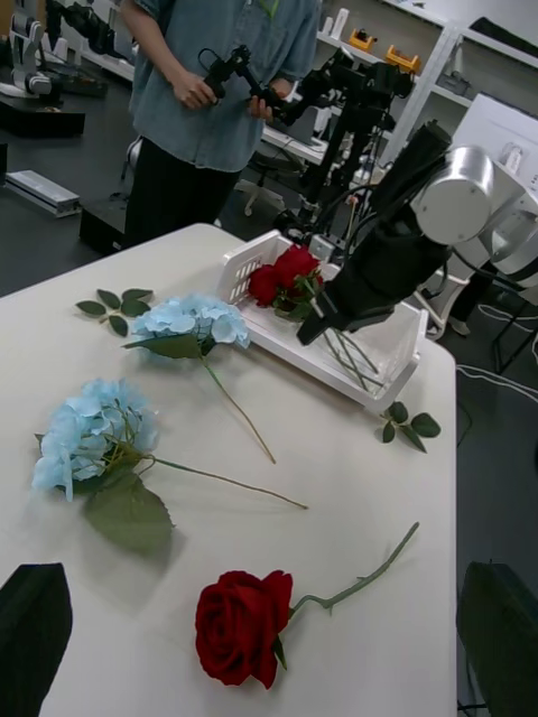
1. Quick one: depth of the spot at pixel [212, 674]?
It's 35.7 centimeters away.
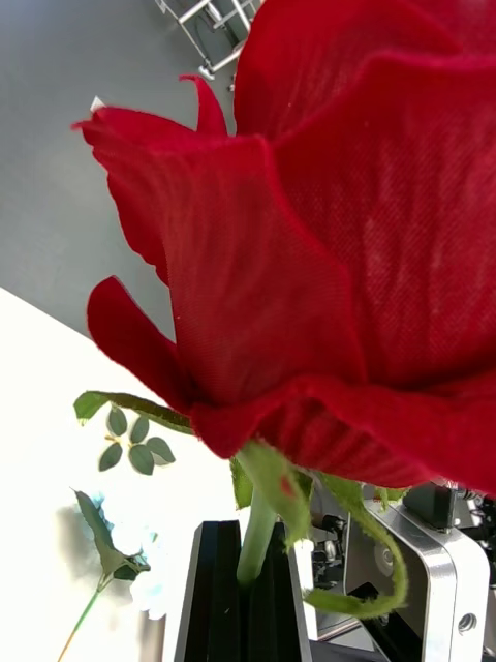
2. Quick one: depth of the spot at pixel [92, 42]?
It's 221.8 centimeters away.
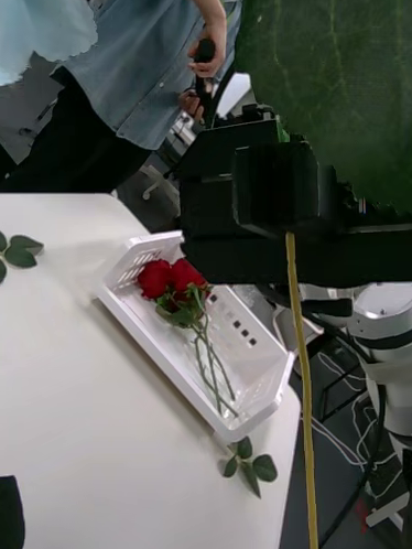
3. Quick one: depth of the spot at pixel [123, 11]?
It's 110.9 centimeters away.
